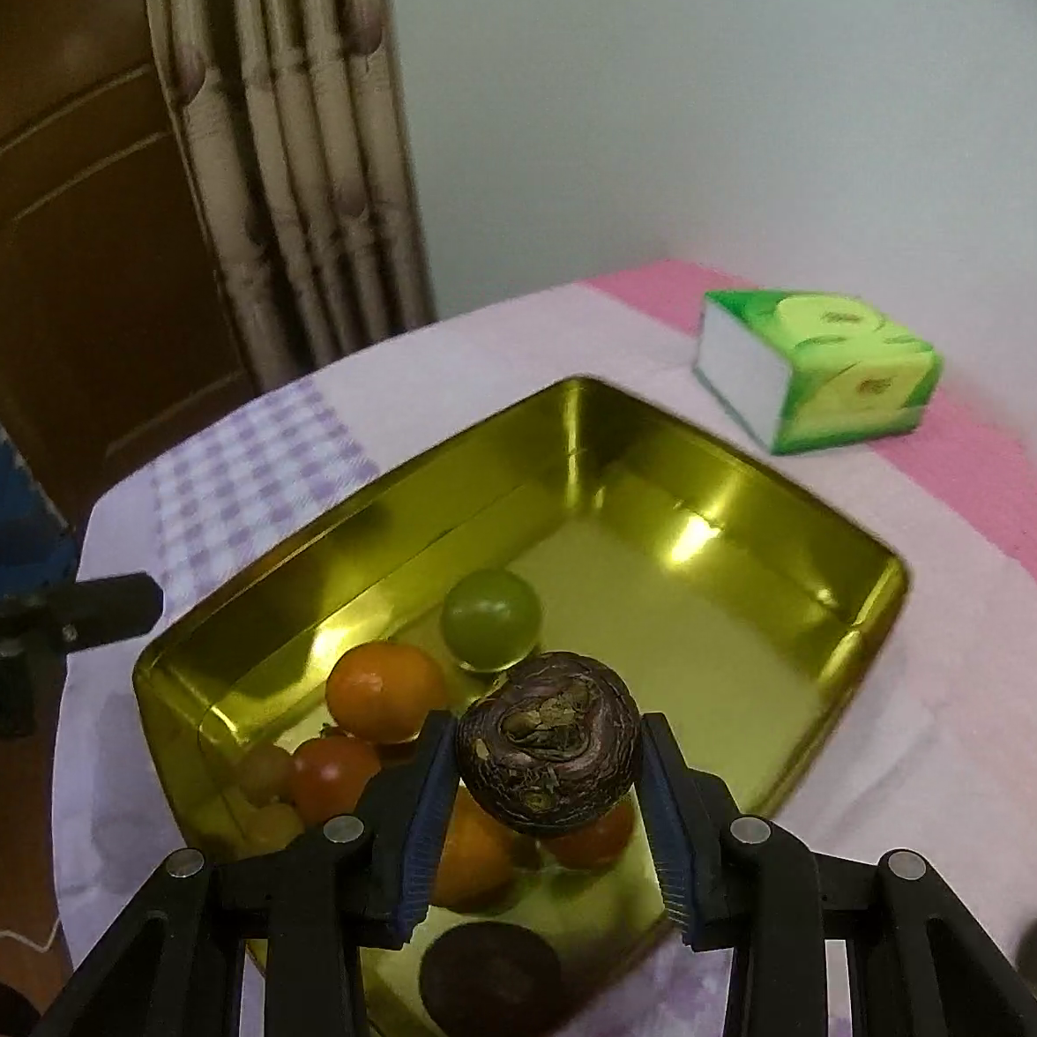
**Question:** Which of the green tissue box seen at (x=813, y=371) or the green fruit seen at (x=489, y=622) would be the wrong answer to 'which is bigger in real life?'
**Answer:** the green fruit

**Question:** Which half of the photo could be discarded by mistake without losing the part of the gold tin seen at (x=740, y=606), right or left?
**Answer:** left

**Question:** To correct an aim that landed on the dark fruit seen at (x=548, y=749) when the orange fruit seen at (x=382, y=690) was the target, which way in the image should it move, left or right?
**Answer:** left

